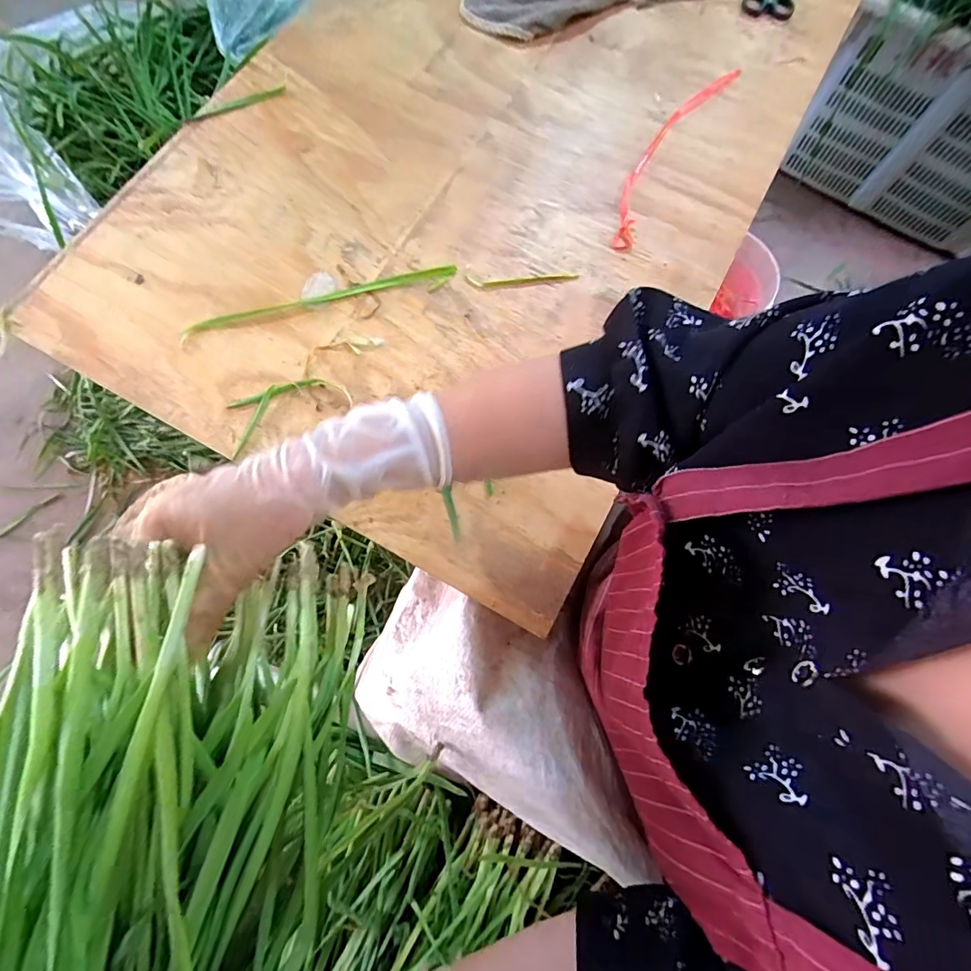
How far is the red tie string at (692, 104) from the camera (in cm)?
53.0
